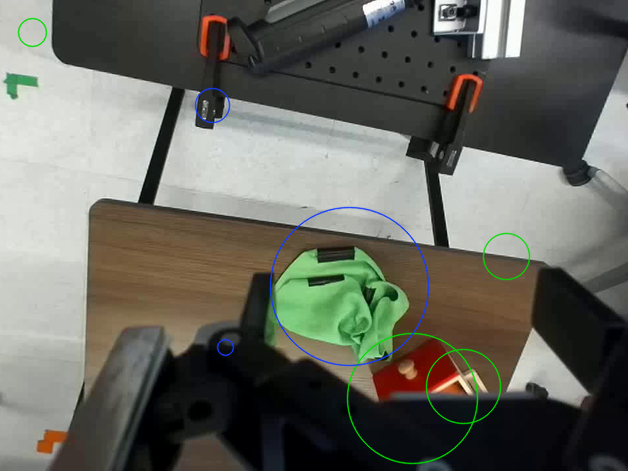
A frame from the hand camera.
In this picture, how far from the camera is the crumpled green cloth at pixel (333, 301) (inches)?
25.6 inches
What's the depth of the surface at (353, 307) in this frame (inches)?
25.1 inches
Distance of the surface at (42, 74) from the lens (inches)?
47.1 inches
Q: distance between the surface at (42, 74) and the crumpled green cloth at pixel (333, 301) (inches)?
39.6 inches
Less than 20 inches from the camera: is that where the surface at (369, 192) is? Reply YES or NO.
NO
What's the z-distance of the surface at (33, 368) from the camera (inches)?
60.2 inches
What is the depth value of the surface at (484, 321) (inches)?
27.5 inches
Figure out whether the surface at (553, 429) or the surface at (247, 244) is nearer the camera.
the surface at (553, 429)
